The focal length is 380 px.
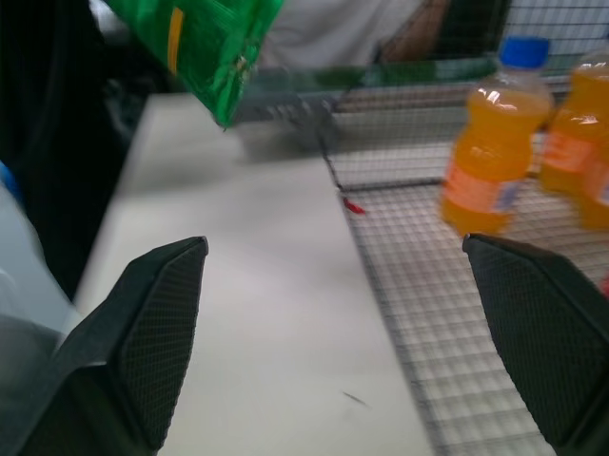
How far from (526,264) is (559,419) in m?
0.029

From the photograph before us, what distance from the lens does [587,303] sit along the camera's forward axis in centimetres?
6.4

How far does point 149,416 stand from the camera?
0.064 m

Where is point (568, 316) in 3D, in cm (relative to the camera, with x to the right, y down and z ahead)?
(4.7, 1.6, 6.4)

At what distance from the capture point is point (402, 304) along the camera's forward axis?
27.2 centimetres

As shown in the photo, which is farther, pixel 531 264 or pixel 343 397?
pixel 343 397

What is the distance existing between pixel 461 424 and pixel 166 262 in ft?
0.663

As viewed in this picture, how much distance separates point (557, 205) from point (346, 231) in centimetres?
21.2

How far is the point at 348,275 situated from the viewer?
0.297 metres

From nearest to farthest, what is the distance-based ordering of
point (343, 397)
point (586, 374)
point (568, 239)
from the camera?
point (586, 374) → point (343, 397) → point (568, 239)

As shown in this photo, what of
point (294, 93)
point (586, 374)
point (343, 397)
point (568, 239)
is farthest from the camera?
point (294, 93)

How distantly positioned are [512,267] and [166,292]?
0.072 m

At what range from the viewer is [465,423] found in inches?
8.08

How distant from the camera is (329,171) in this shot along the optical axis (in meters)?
0.422

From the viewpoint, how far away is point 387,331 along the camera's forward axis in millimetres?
255

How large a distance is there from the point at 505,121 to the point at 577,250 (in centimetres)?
13.3

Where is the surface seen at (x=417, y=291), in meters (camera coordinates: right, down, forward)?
(0.088, 0.049, 0.281)

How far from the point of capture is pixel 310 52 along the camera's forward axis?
0.838 m

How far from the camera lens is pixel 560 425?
6.6 centimetres

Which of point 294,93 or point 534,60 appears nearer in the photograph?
point 534,60

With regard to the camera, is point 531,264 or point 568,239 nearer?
point 531,264

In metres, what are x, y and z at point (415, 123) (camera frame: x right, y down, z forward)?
(0.151, -0.136, 0.492)
